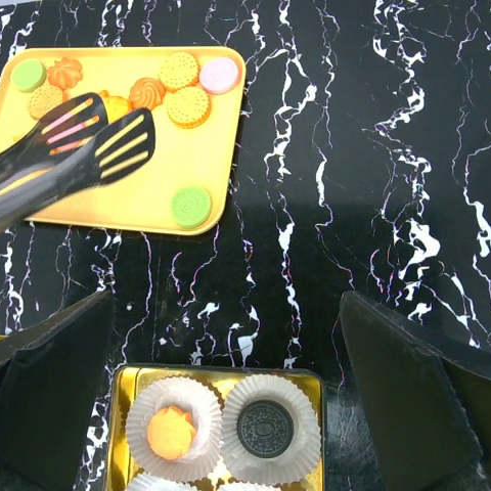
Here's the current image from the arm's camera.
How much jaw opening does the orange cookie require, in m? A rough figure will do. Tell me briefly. Maybe 0.04 m.
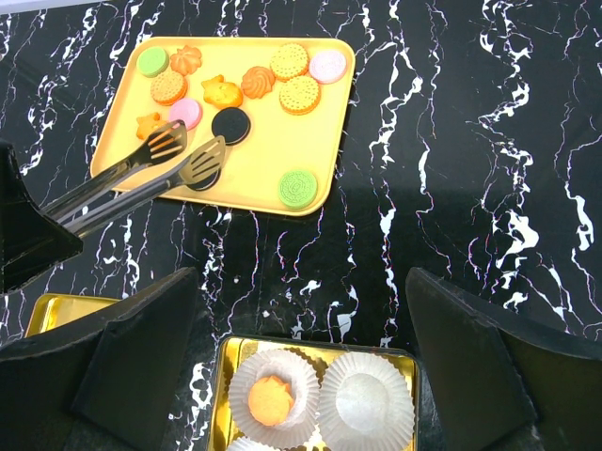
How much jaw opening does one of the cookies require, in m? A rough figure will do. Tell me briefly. Maybe 0.04 m.
